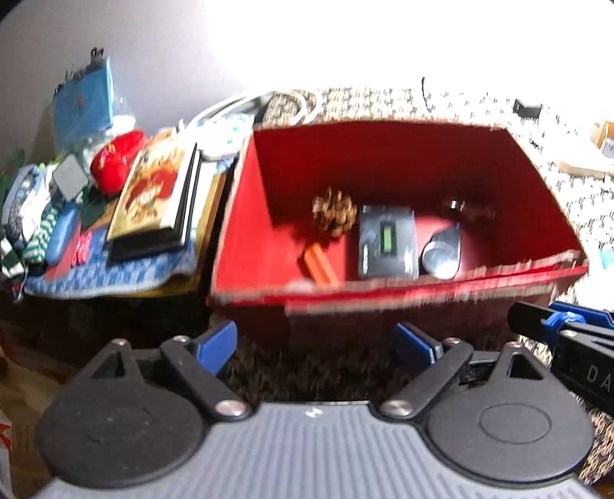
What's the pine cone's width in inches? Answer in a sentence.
I'd put it at 2.0 in.
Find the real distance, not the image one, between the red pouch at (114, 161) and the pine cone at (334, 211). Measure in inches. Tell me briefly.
Approximately 17.5 in.
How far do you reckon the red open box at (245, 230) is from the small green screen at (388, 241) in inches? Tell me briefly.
About 5.8 in, straight-line.
